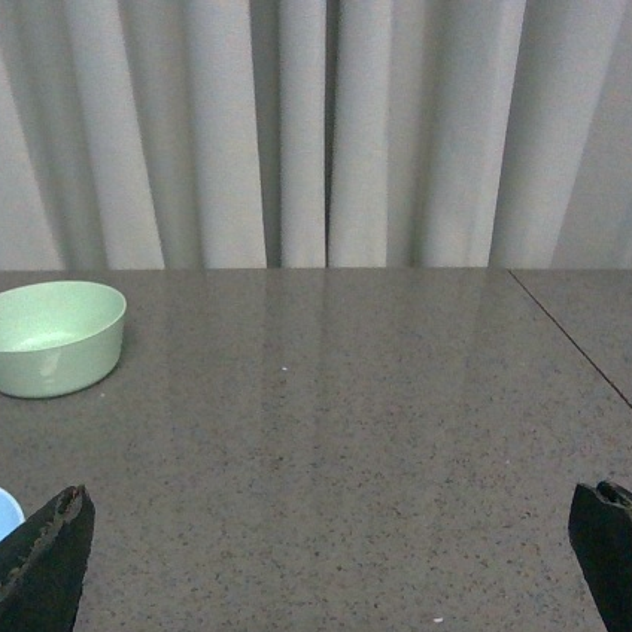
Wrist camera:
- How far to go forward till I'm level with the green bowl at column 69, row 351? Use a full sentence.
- The axial distance from the jaws to the green bowl is 0.261 metres.
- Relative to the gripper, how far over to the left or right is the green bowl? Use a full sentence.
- Laterally, the green bowl lies away from the gripper tips by 0.137 metres to the left.
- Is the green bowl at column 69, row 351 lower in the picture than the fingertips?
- No.
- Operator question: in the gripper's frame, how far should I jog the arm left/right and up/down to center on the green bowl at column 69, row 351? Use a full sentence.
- Aligning the claw with the green bowl at column 69, row 351 in the gripper frame takes 0.137 metres to the left and 0.115 metres down.
